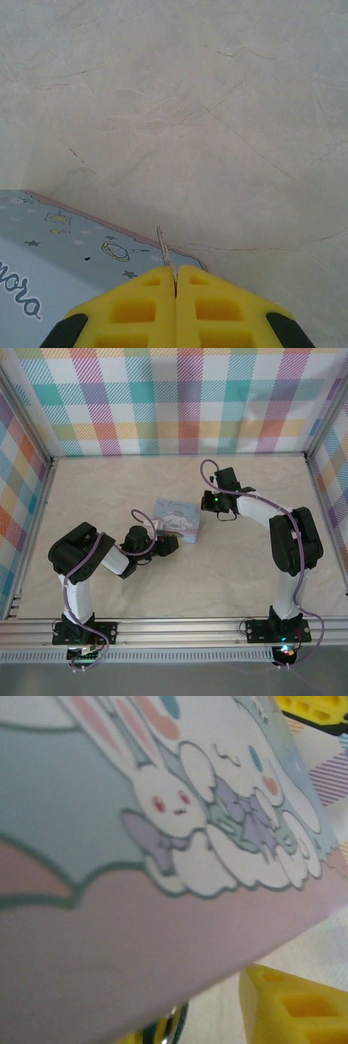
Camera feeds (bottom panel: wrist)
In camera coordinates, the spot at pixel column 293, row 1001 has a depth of 68 millimetres.
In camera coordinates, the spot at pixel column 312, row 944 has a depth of 254 millimetres.
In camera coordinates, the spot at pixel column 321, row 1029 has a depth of 55 millimetres.
